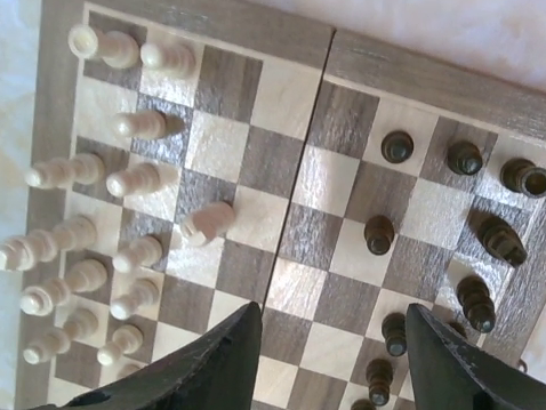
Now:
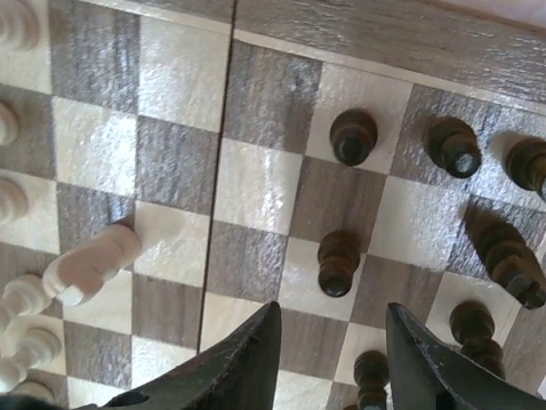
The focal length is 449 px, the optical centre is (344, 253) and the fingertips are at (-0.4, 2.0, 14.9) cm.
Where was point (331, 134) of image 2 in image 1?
[382, 145]
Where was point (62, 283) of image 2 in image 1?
[195, 228]
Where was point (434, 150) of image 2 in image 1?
[451, 160]
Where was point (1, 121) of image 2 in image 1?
[158, 123]
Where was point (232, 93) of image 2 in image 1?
[316, 114]
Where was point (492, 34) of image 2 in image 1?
[493, 88]
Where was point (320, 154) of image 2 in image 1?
[373, 159]
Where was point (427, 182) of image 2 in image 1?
[445, 184]
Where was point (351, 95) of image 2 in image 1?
[397, 121]
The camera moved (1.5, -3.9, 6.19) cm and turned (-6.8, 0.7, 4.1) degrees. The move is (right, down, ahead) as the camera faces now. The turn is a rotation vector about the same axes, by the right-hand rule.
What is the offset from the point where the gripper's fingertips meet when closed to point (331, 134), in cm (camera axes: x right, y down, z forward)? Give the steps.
Same point in image 1: (382, 145)
Lens distortion: small
Without the rotation = (382, 145) rotated by (6.8, -0.7, -4.1) degrees = (368, 84)
Parallax in y = 84 − 134 = -50 px
Pixels from centre = 84 − 253 = -169 px
Depth = (focal length × move down − pixels from centre × move ahead) / parallax = (449 × (-3.9) − (-169) × 6.19) / (-50) = (-1751.1 − (-1046.11)) / (-50) = -704.99 / (-50) = 14.1 cm
Right of the camera = (x − centre x) × depth / focal length = (331 − 344) × 14.1 / 449 = -0.4 cm
Down from the camera = (y − centre y) × depth / focal length = (134 − 253) × 14.1 / 449 = -3.7 cm
From the fingertips = (right, down, depth) − fingertips = (-0.4, -3.7, 14.1) − (-0.4, 2.0, 14.9) = (0.0, -5.7, -0.8) cm
Between the fingers? no
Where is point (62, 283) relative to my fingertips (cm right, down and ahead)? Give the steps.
Same point in image 1: (195, 228)
Lens distortion: small
Without the rotation = (195, 228) rotated by (6.8, -0.7, -4.1) degrees = (184, 185)
Parallax in x = 184 − 62 = 122 px
Pixels from centre = 184 − 344 = -160 px
Depth = (focal length × move right − pixels from centre × move ahead) / parallax = (449 × 1.5 − (-160) × 6.19) / 122 = (673.5 − (-990.4)) / 122 = 1663.9 / 122 = 13.6 cm
Right of the camera ≈ -8.7 cm
Down from the camera ≈ 0.9 cm
From the fingertips = (right, down, depth) − fingertips = (-8.7, 0.9, 13.6) − (-0.4, 2.0, 14.9) = (-8.3, -1.1, -1.3) cm
Between the fingers? no
